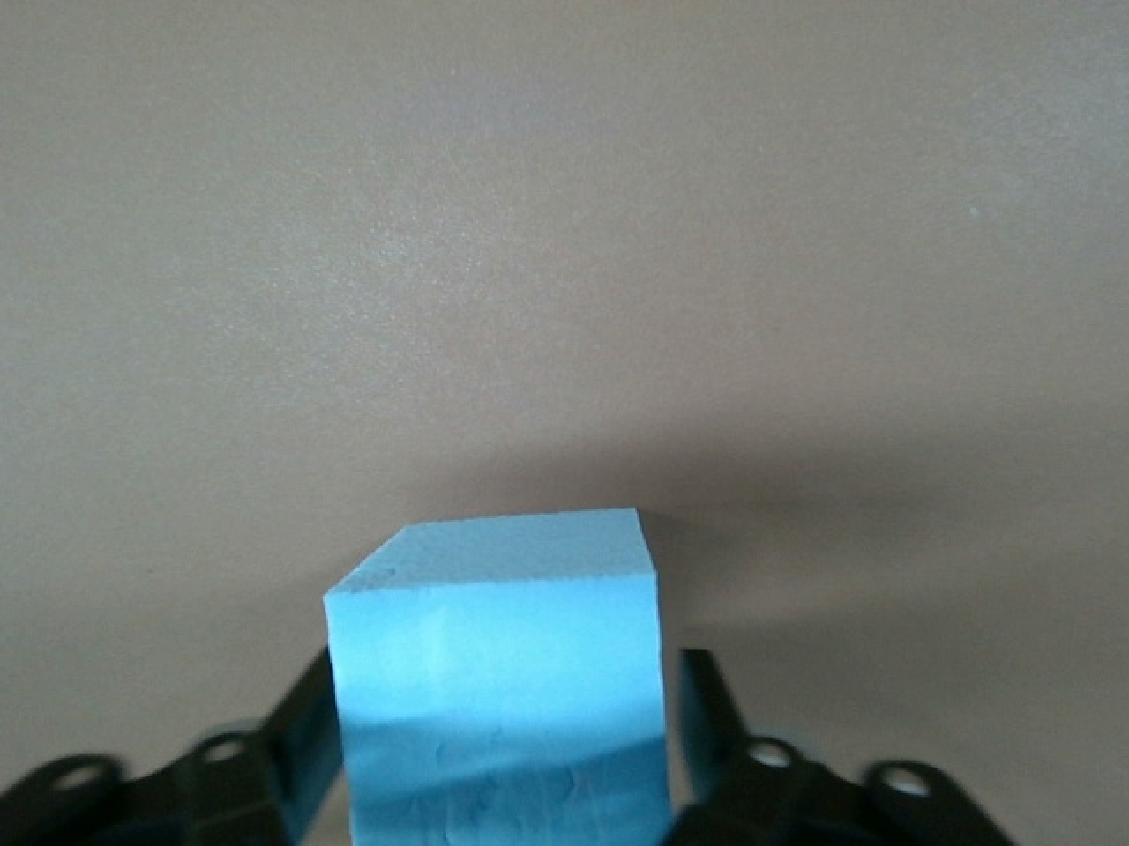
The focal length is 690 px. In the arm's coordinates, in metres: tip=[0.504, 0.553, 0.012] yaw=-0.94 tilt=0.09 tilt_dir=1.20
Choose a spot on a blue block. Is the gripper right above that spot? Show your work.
Blue block: at (496, 644)
Going straight down, the gripper lands at: (524, 673)
Offset right in the picture: about 0.002 m
Offset up in the picture: about 0.026 m
Picture right, in the arm's axes = (cos(yaw), sin(yaw)) = (cos(-0.94), sin(-0.94)) = (0.590, -0.808)
Picture up, in the arm's axes = (-sin(yaw), cos(yaw)) = (0.808, 0.590)
Move = offset right * picture right + offset up * picture up = 0.002 * (0.590, -0.808) + 0.026 * (0.808, 0.590) = (0.022, 0.014) m
Target = tip + move = (0.504, 0.553) + (0.022, 0.014) = (0.526, 0.567) m
Distance to move = sqrt(0.022^2 + 0.014^2) = 0.026 m
Lined up (within 0.02 m)? 0.026 >= 0.02, so no
